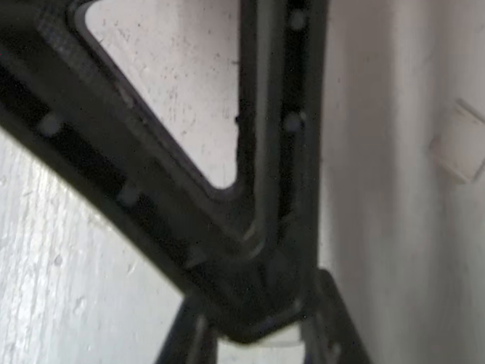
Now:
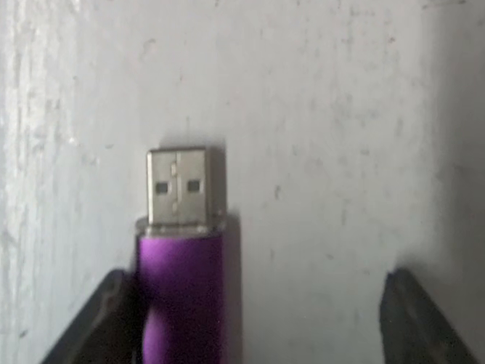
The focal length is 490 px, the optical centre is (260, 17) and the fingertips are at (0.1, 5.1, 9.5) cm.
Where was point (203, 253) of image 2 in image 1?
out of view
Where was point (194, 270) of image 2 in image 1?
out of view
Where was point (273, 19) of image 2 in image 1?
[167, 283]
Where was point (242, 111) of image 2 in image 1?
[139, 354]
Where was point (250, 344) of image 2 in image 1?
out of view
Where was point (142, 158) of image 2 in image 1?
out of view
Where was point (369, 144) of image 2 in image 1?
out of view
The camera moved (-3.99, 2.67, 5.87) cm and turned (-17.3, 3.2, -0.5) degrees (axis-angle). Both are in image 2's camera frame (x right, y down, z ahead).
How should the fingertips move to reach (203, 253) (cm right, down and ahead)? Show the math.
Match in image 1: out of view, so can't triangulate
Depth ≈ 9.3 cm
Right of the camera ≈ -1.1 cm
Down from the camera ≈ 4.2 cm
Offset = (right, down, depth) - fingertips = (-1.1, 4.2, 9.3) - (0.1, 5.1, 9.5) = (-1.2, -0.9, -0.2) cm
Would closing now pinch that exact spot? yes
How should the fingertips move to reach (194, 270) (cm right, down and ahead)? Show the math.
Match in image 1: out of view, so can't triangulate
Depth ≈ 9.2 cm
Right of the camera ≈ -1.2 cm
Down from the camera ≈ 4.5 cm
Offset = (right, down, depth) - fingertips = (-1.2, 4.5, 9.2) - (0.1, 5.1, 9.5) = (-1.3, -0.6, -0.3) cm
Would closing now pinch that exact spot? yes
